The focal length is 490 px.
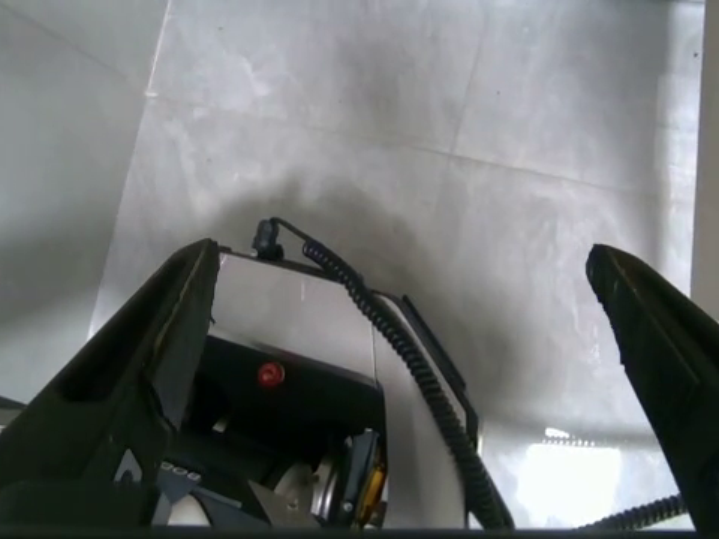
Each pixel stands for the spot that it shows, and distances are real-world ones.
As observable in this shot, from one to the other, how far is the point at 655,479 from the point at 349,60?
2.572 feet

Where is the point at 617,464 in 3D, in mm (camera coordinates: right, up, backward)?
(370, -280, -693)

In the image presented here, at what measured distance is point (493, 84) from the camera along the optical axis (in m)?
0.75

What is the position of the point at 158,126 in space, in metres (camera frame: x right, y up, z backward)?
(-0.367, 0.261, -0.900)

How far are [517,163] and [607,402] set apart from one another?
14.65 inches

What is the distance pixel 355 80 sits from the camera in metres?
0.81

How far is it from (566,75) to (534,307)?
1.144ft

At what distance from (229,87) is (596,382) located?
2.518 ft

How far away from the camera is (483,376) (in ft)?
2.42

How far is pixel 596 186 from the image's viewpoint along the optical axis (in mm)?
707

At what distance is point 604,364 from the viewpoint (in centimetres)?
69.5

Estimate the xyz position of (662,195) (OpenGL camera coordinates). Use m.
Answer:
(0.429, 0.105, -0.683)

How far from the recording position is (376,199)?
2.594 ft

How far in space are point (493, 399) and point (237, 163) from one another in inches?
22.62

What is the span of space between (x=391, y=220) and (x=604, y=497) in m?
0.51

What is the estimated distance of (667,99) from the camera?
68.2 centimetres

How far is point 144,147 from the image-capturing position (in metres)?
0.90

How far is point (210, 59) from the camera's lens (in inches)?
34.53
